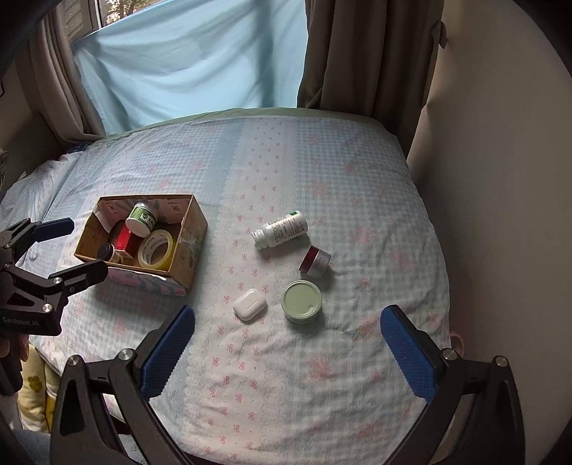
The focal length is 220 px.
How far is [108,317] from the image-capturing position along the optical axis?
360 millimetres

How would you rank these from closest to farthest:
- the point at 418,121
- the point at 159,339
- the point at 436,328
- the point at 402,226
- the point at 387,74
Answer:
the point at 159,339, the point at 436,328, the point at 402,226, the point at 387,74, the point at 418,121

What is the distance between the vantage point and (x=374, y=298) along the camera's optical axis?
38.0 centimetres

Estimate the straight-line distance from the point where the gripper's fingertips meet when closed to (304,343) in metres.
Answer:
0.255

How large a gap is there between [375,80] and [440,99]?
25.2cm

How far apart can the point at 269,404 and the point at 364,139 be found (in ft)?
2.413

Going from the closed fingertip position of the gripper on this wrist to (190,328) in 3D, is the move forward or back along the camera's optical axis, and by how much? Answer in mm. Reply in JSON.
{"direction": "back", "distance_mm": 27}

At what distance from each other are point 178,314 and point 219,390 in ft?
1.006

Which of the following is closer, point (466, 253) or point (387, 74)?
point (466, 253)

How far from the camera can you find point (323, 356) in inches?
13.02

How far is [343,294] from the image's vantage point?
39.0cm

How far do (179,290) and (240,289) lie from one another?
0.120 meters

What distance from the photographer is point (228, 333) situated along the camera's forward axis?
0.363 metres

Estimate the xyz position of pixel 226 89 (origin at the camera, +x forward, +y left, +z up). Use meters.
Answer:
(0.817, 0.288, 0.737)

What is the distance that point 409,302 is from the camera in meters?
0.368

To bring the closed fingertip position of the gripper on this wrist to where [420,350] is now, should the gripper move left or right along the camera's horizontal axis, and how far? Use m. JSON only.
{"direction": "right", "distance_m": 0.053}

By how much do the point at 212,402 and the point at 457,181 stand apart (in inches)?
32.41

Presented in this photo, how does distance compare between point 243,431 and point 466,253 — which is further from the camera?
point 466,253

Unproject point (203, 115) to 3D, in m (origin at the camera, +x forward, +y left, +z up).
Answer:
(0.725, 0.334, 0.521)

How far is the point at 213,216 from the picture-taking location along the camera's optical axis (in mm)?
487

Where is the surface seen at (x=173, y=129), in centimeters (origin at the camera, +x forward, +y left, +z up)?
(68.6, 44.3, 45.1)

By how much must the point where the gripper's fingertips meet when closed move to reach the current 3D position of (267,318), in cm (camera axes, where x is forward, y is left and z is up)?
(24.9, 3.5, -9.6)

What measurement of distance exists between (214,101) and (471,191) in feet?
3.673

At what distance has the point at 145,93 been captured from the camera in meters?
0.767

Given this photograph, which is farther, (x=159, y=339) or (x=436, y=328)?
(x=436, y=328)

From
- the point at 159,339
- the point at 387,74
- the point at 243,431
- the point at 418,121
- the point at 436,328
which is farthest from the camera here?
the point at 418,121

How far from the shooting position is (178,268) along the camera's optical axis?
1.158 ft
